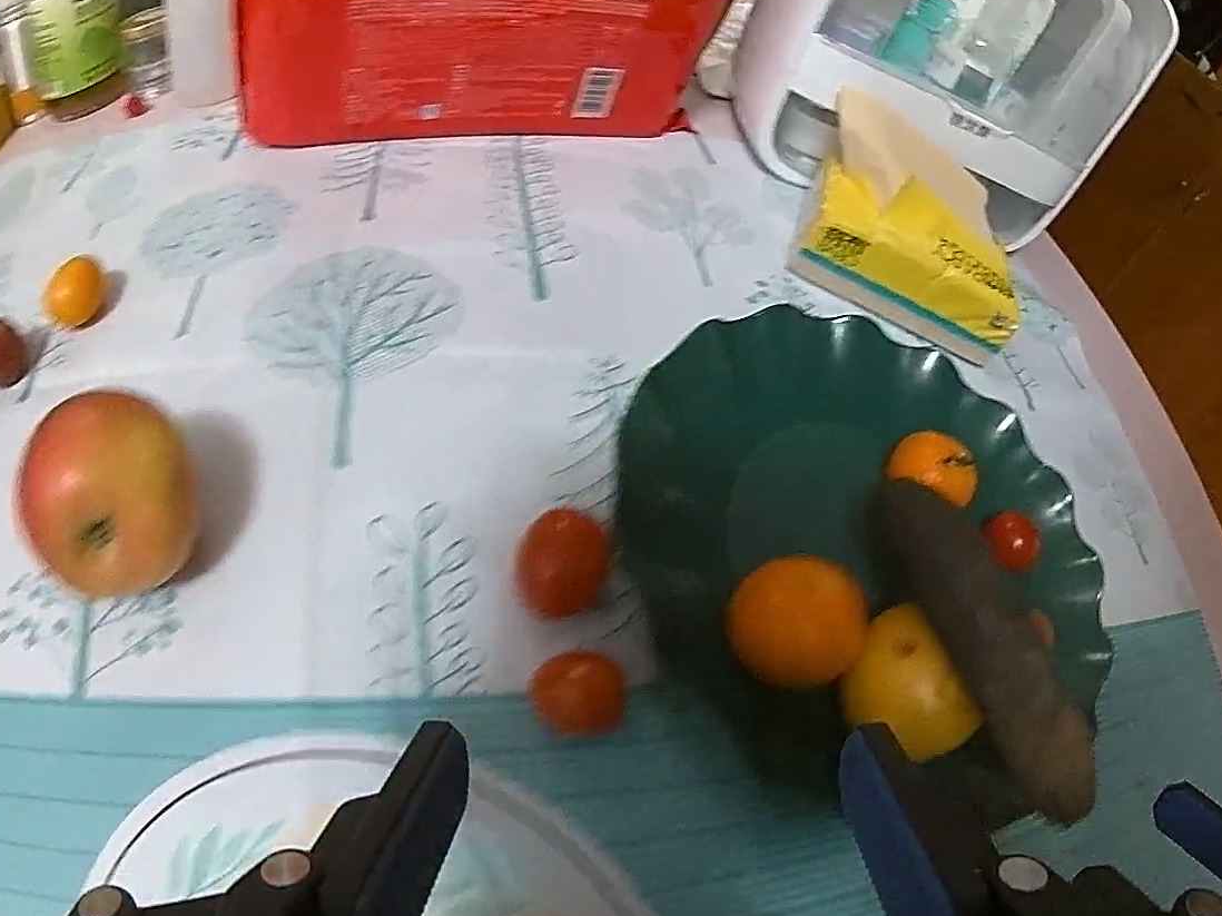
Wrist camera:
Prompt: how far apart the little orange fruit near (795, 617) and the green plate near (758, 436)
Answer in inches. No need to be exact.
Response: 4 in

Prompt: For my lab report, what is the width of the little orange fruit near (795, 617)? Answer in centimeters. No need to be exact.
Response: 5 cm

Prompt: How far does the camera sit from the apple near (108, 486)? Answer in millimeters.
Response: 155 mm

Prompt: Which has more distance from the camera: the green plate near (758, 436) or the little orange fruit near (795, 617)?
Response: the green plate

